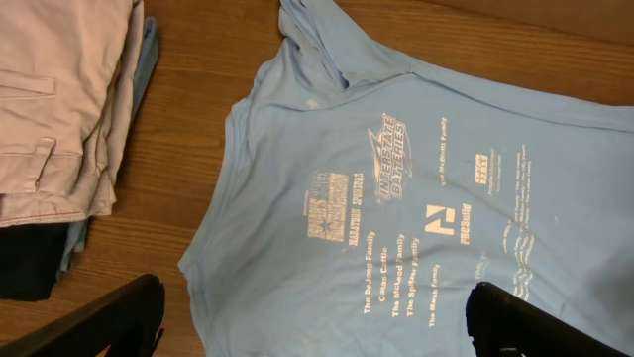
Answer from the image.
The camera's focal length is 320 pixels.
Checking: how far is the surface at 340,278 from the surface at 261,63? Tell me briefly.
About 312 mm apart.

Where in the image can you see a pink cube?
I don't see a pink cube.

Quick one: depth of the surface at 272,133? Tell me briefly.
Depth: 439 mm.

Can you see the T-shirt? True or false?
true

